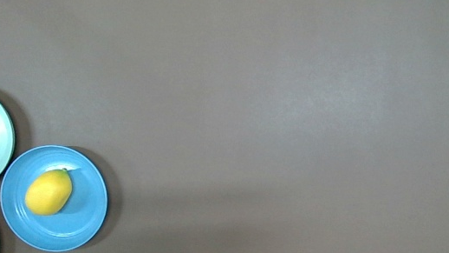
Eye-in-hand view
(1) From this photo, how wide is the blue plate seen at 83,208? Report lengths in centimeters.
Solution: 19.4 cm.
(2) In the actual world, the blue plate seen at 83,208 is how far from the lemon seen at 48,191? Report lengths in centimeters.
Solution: 6.8 cm.
